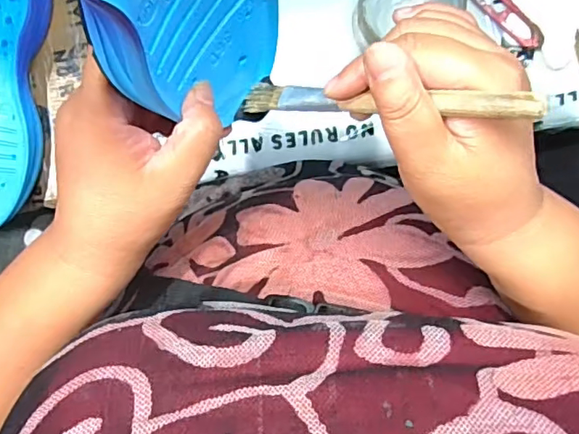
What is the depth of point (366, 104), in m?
0.25
